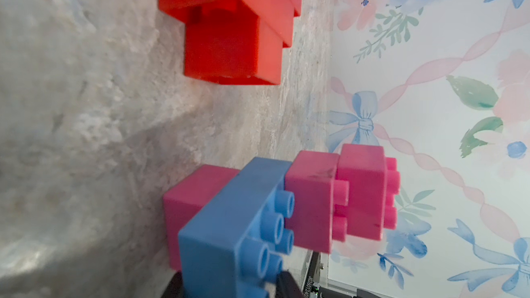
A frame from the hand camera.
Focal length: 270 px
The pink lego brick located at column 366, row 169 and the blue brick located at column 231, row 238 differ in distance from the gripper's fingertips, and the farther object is the pink lego brick.
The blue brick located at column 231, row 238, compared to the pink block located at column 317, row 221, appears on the left side in the image.
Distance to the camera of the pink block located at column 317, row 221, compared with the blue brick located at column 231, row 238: farther.
